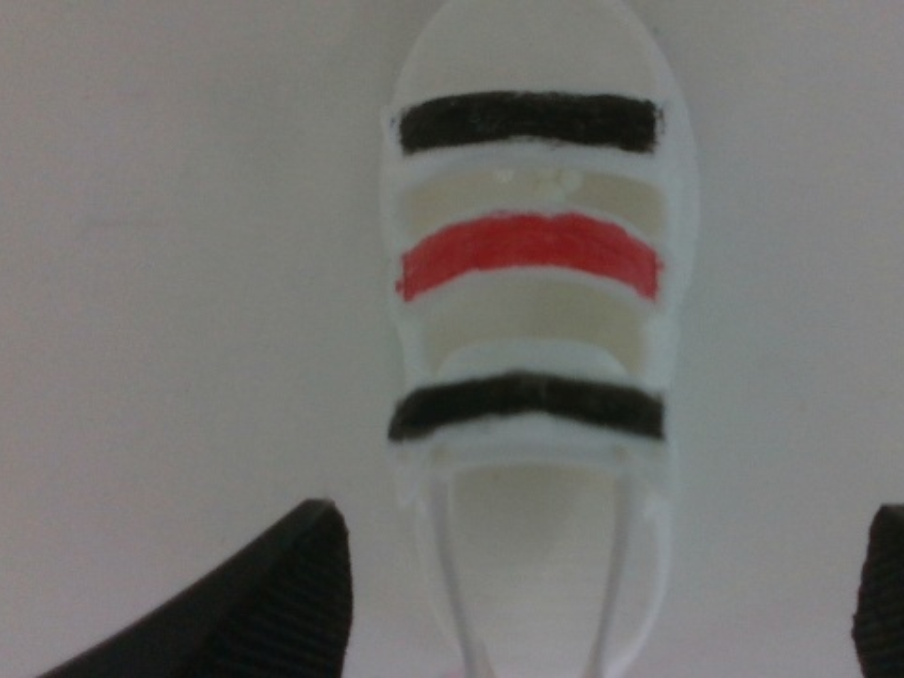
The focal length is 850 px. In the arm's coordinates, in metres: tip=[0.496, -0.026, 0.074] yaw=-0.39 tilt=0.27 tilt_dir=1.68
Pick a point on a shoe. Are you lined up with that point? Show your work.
Shoe: at (526, 283)
Where the gripper would land: (624, 461)
Error right in the image ≈ -0.015 m
Error up in the image ≈ 0.037 m
Image right, in the arm's axes = (cos(yaw), sin(yaw)) = (cos(-0.39), sin(-0.39)) = (0.925, -0.380)
Image up, in the arm's axes = (-sin(yaw), cos(yaw)) = (0.380, 0.925)
Move = error right · image right + error up · image up = -0.015 · (0.925, -0.380) + 0.037 · (0.380, 0.925) = (0.000, 0.040) m
Goal = tip + move = (0.496, -0.026) + (0.000, 0.040) = (0.496, 0.014) m
Length of the move = √(0.000² + 0.040²) = 0.040 m
Lined up (within 0.02 m)? 0.040 ≥ 0.02, so no
